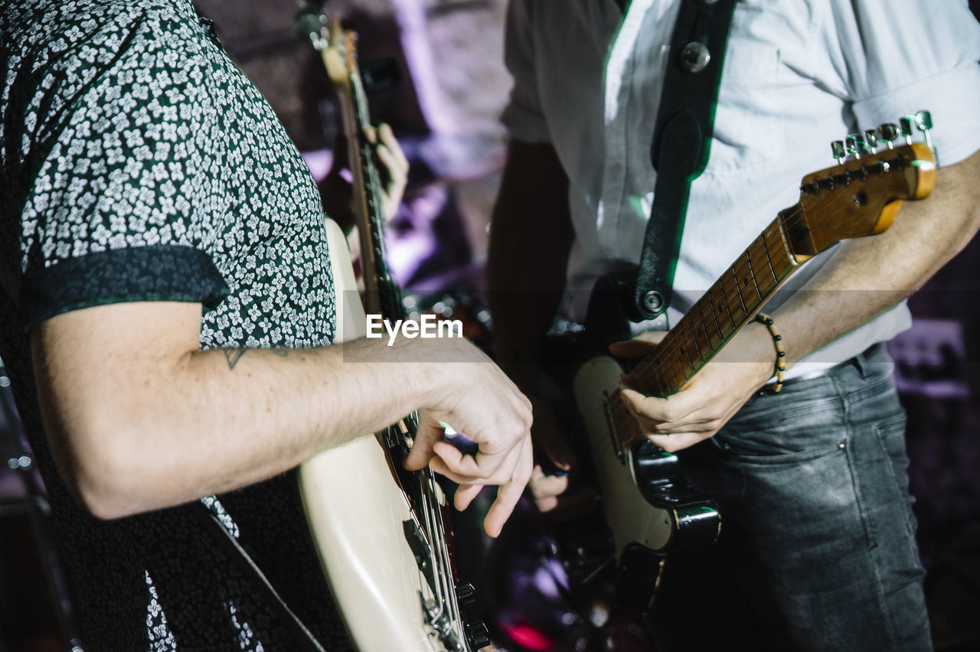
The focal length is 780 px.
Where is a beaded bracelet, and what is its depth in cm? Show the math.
Position in the image: (778, 347)
Edges: (766, 314), (782, 388)
Apparent span = sqrt((782 - 766)^2 + (388 - 314)^2) = 76 px
True span ≈ 8.0 cm
Distance = focal length * true span / apparent span = 780 * 8.0 / 76 = 82.1 cm
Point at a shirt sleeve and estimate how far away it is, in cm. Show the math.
Position in the image: (122, 174)
Edges: (98, 304), (151, 13)
Apparent span = sqrt((151 - 98)^2 + (304 - 13)^2) = 296 px
True span ≈ 19.5 cm
Distance = focal length * true span / apparent span = 780 * 19.5 / 296 = 51.4 cm
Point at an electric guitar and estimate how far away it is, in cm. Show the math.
Position in the image: (718, 319)
Edges: (605, 519), (922, 112)
Apparent span = sqrt((922 - 605)^2 + (519 - 112)^2) = 516 px
True span ≈ 53.9 cm
Distance = focal length * true span / apparent span = 780 * 53.9 / 516 = 81.5 cm
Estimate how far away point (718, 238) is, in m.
0.924
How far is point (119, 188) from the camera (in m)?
0.507
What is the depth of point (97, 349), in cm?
49.9
